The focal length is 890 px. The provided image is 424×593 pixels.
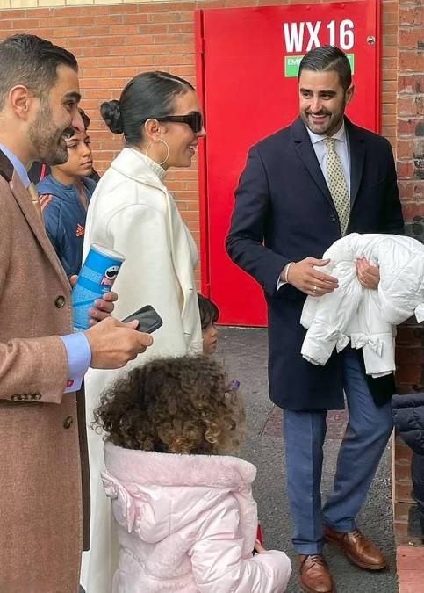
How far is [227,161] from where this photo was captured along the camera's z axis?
739 centimetres

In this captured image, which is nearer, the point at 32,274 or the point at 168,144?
the point at 32,274

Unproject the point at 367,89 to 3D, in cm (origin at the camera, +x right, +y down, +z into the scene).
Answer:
(121, -161, 688)

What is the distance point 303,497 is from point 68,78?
7.01 ft

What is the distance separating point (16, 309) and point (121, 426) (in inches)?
20.0

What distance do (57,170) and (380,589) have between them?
2597mm

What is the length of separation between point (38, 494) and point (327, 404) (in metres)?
1.67

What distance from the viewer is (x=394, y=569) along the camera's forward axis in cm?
382

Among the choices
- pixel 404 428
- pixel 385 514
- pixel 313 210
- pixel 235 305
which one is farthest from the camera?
pixel 235 305

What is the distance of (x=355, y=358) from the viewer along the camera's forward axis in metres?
3.63

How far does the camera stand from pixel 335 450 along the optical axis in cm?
521

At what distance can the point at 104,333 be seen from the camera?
2.12 metres

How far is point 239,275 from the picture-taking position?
24.6 feet

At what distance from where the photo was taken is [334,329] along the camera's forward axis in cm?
341

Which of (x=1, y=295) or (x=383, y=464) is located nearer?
(x=1, y=295)

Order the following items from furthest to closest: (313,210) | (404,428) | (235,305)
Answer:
(235,305)
(313,210)
(404,428)

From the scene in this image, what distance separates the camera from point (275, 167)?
3.59 metres

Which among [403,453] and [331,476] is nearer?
[403,453]

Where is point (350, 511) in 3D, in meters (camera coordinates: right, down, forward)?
(0.60, 0.93, 3.84)

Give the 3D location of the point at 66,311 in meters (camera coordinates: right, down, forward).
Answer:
(-0.37, 0.04, 2.25)

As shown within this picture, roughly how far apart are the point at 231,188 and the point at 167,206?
4382 mm

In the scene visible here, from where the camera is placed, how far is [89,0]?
24.1ft

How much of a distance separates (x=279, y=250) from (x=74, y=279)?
122 cm
